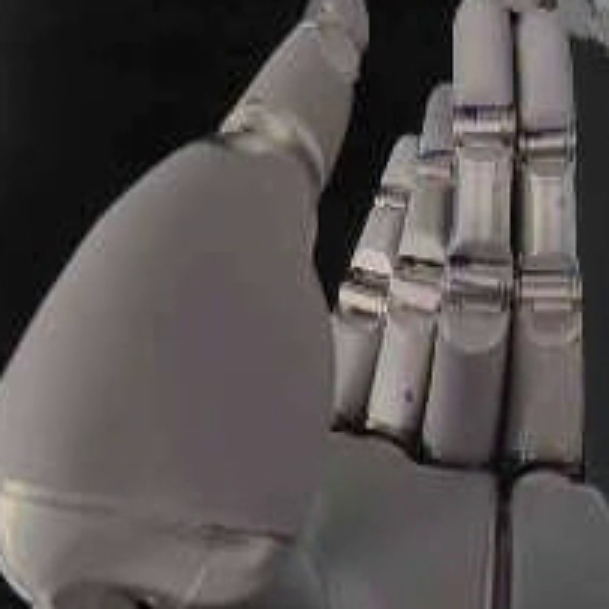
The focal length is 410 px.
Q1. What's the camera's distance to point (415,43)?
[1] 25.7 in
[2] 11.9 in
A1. [1]

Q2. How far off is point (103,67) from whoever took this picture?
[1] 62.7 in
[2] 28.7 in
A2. [2]

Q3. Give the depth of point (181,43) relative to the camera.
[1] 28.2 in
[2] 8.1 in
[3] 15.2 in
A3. [1]

